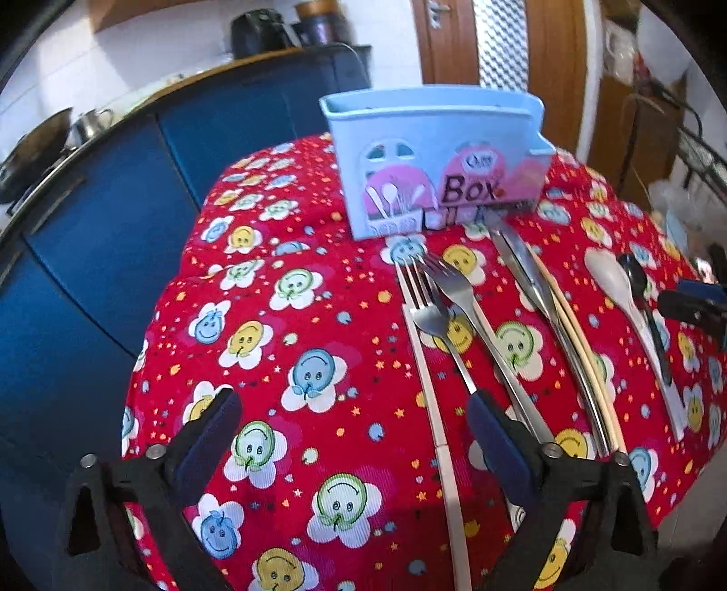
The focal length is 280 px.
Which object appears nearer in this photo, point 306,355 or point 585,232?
point 306,355

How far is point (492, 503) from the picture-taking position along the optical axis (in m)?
0.10

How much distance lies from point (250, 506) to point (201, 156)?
74.2 centimetres

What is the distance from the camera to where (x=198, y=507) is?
112mm

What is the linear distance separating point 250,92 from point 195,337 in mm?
799

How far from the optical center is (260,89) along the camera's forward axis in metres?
0.62

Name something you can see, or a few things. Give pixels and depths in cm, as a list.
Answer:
- worktop (296, 409): 14.7 cm
- pale-blue plastic utensil box (436, 163): 17.1 cm

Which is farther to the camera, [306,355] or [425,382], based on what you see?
[306,355]

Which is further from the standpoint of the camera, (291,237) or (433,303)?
(291,237)

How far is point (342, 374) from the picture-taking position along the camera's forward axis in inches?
6.13

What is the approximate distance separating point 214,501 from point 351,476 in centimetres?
8.1

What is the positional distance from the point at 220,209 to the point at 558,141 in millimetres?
1618

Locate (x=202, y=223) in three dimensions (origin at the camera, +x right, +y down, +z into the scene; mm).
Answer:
(-185, -106, 289)

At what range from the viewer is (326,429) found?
138mm

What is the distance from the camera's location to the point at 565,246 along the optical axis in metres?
0.19

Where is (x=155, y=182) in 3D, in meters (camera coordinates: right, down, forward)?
(-0.457, -0.292, 0.464)

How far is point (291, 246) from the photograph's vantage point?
255 mm

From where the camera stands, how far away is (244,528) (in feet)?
0.35
